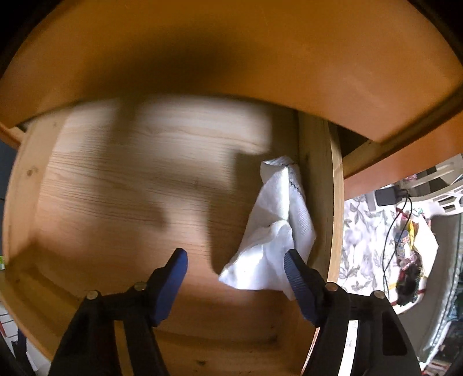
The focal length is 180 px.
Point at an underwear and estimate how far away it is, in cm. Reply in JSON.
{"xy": [274, 231], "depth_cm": 12.0}
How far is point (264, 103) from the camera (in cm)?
19.4
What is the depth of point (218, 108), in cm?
18.6
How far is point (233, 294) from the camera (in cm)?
15.5
